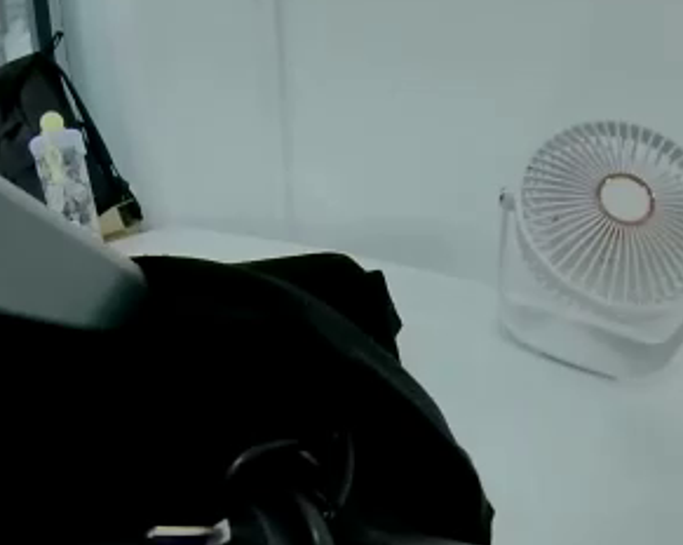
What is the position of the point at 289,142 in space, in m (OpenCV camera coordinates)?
(-0.076, -0.206, 0.554)

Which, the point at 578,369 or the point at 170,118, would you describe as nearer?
the point at 578,369

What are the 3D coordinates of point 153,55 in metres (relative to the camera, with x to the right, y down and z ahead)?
(-0.335, -0.432, 0.592)

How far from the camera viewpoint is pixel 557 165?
0.247 m

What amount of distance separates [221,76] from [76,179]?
0.955 feet

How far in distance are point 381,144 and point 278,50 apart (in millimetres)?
215

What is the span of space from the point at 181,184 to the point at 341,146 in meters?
0.350

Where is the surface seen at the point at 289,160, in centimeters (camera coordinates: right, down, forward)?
(-7.8, -17.9, 56.4)

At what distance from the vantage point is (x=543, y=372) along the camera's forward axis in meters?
0.245

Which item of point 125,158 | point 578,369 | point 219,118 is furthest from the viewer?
point 125,158

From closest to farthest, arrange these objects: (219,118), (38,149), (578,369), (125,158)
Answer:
(578,369) < (38,149) < (219,118) < (125,158)

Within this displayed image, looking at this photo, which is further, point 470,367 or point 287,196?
point 287,196

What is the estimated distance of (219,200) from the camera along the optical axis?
2.128 feet

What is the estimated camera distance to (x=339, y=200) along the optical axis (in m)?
0.550

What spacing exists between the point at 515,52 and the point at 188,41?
507 mm

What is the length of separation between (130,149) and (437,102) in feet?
2.066

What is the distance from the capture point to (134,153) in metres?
0.699

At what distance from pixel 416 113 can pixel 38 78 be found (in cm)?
75.6

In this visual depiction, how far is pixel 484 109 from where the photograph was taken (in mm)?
428

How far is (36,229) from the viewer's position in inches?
2.46

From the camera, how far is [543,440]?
0.182 metres

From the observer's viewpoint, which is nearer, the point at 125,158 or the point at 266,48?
the point at 266,48

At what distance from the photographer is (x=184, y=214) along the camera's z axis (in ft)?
2.288
